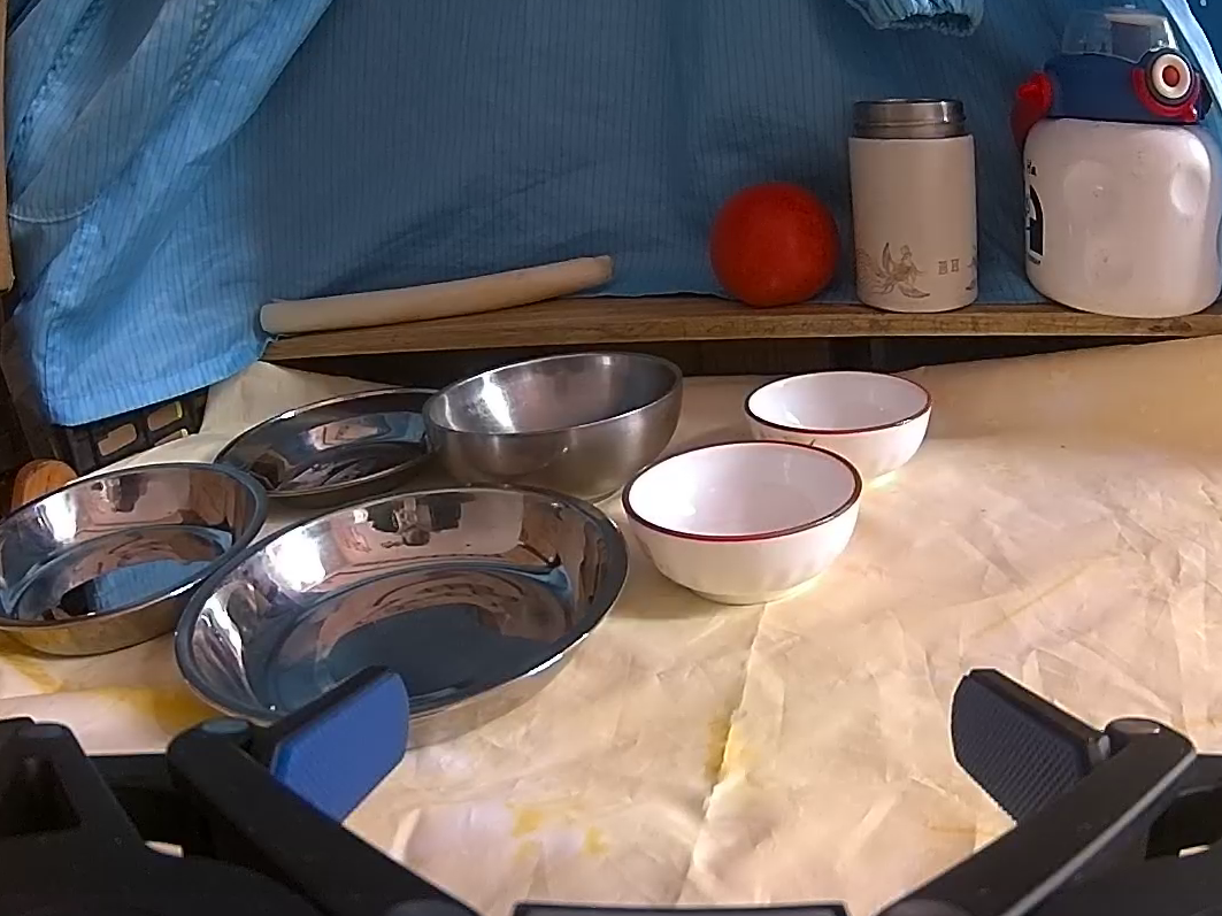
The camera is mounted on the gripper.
The orange ball is approximately 7 cm in width.
Of the pale rolling pin at (x=525, y=285) and the steel bowl at (x=84, y=571), the one in front from the camera's view is the steel bowl.
Between the pale rolling pin at (x=525, y=285) and the steel bowl at (x=84, y=571), the distance is 30 cm.
